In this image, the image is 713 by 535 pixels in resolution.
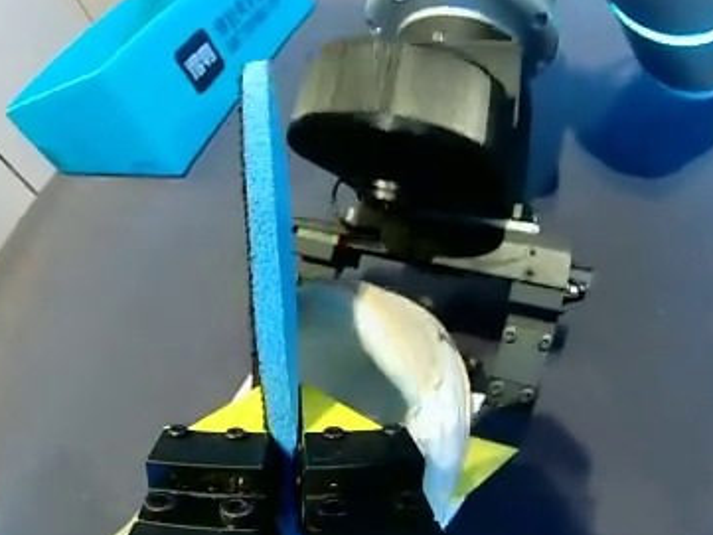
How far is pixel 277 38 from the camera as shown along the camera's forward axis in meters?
0.476

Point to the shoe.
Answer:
(407, 362)

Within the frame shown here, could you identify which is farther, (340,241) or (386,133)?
(340,241)

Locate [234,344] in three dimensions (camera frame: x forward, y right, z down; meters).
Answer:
(0.263, -0.079, 0.052)

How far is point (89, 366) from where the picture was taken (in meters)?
0.284

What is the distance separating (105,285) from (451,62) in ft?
1.152

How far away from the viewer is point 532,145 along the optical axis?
0.282 meters

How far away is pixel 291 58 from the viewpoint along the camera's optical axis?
1.507 ft

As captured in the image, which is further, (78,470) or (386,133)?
(78,470)

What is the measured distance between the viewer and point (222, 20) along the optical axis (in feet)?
1.258

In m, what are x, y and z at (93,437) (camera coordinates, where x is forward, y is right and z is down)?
(0.246, -0.186, 0.132)

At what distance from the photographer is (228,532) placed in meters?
0.064

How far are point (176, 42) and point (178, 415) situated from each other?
338 mm

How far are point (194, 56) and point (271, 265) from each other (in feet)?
1.225

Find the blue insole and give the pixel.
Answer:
(273, 239)

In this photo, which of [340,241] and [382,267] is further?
[382,267]

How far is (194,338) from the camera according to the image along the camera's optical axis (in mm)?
274

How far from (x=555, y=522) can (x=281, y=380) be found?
0.544ft

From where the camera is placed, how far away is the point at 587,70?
1.002 ft
